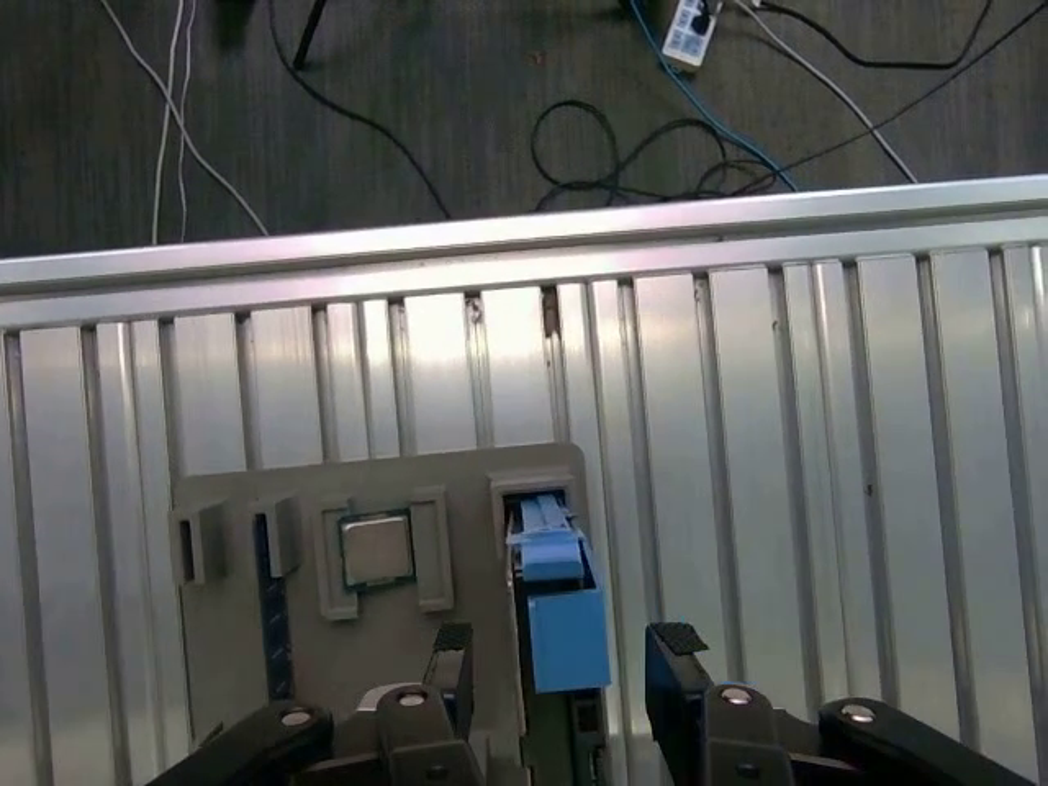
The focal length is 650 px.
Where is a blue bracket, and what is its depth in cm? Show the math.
Pixel: (559, 582)
Endpoints: (526, 599), (600, 585)
Apparent span = √((600 − 526)² + (599 − 585)²) = 75 px
Actual span ≈ 2.1 cm
Depth = focal length × actual span / apparent span = 650 × 2.1 / 75 = 18.2 cm
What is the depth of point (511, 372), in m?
0.34
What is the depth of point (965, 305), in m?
0.34
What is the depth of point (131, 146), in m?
1.18
